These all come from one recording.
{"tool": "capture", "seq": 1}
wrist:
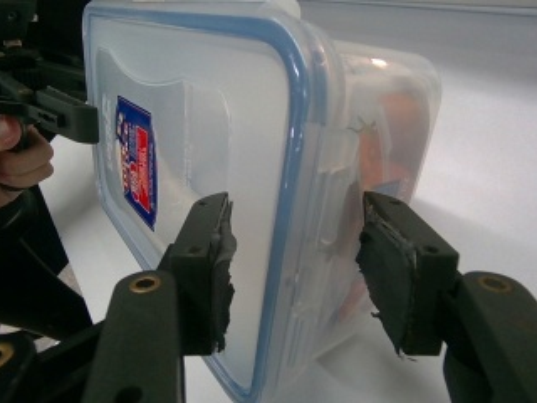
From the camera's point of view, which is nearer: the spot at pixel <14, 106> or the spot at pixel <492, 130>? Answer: The spot at pixel <492, 130>, I think.
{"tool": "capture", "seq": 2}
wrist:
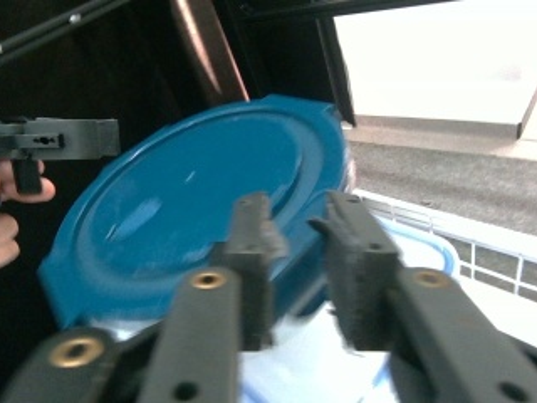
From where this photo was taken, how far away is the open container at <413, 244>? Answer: I'd say 19.6 cm.
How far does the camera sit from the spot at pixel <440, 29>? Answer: 146.4 cm.
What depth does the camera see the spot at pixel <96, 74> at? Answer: Depth: 111.5 cm.
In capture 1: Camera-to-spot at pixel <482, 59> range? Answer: It's 19.4 cm away.
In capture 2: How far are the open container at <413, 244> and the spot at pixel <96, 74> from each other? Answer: roughly 117.7 cm
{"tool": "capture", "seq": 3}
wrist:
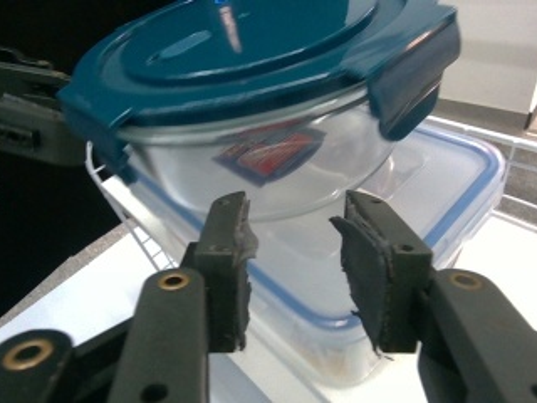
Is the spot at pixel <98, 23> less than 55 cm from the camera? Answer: no
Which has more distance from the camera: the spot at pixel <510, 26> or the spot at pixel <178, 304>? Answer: It's the spot at pixel <510, 26>.
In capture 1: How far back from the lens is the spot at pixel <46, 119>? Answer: The spot at pixel <46, 119> sits about 21.9 cm away.
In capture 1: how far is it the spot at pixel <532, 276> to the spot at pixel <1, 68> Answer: Roughly 32.2 cm.
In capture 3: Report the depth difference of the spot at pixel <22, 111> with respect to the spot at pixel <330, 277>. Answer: The gap is 3.4 cm.
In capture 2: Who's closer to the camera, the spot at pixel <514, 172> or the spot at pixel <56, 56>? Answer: The spot at pixel <56, 56>.
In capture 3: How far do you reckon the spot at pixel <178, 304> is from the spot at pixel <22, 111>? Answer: Around 15.0 cm.
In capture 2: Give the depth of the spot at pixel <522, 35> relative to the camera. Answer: That's 133.6 cm.
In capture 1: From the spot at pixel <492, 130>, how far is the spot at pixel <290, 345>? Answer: approx 14.1 cm
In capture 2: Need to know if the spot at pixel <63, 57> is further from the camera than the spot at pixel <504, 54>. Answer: no
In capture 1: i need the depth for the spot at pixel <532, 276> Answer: It's roughly 13.9 cm from the lens.
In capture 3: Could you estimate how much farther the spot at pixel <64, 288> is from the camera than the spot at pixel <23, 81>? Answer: Around 32.9 cm, I think.
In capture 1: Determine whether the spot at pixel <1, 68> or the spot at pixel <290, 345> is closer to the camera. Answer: The spot at pixel <290, 345>, I think.
